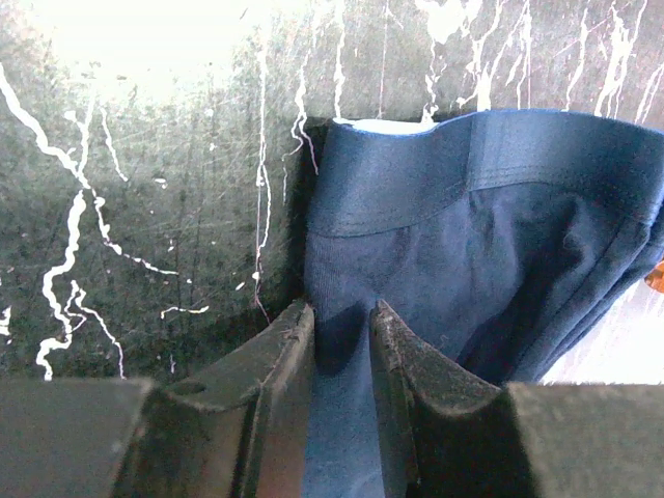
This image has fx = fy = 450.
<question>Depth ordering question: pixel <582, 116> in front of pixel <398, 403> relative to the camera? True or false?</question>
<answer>false</answer>
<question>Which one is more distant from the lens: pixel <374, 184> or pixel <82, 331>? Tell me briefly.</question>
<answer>Pixel <374, 184>, I'd say.</answer>
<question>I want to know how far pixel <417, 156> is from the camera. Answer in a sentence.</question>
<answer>The camera is 5.6 inches from pixel <417, 156>.</answer>
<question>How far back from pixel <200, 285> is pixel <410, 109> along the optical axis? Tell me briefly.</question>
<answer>0.9 inches.</answer>
